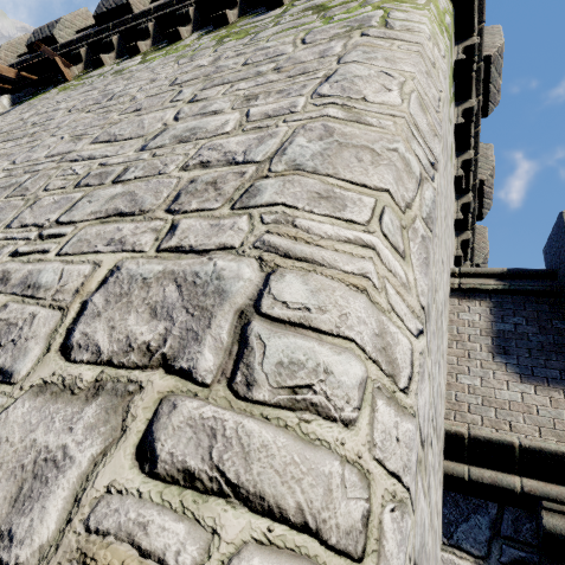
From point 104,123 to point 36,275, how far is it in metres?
2.62

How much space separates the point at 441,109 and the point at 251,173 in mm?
1976

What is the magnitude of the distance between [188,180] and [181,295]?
102 cm

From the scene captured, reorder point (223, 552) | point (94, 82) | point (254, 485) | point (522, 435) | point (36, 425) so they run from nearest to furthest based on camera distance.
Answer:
point (223, 552) < point (254, 485) < point (36, 425) < point (522, 435) < point (94, 82)

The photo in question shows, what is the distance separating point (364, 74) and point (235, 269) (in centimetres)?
206

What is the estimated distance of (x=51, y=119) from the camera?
508 cm

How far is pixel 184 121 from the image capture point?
3.13 meters

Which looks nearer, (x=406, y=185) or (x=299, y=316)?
(x=299, y=316)

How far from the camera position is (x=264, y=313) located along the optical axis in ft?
4.53

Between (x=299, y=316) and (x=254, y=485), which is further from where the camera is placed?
(x=299, y=316)

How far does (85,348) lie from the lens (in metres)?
1.46

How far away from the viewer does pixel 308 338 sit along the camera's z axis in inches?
52.5

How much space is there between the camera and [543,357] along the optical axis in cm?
465

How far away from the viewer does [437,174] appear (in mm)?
2591

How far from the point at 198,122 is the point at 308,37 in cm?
179

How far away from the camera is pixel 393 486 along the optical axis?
4.29ft

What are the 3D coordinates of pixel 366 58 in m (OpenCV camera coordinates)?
(0.65, -1.75, 2.92)

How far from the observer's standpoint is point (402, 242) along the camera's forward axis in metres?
1.86

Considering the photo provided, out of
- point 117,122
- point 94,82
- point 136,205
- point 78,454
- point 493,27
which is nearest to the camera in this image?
point 78,454

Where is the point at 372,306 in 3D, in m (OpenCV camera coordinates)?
(0.35, 0.09, 1.50)

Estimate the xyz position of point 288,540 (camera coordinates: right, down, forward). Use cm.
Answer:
(1, 64, 97)

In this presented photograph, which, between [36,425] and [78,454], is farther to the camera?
[36,425]

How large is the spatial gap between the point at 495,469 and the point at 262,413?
4017 mm
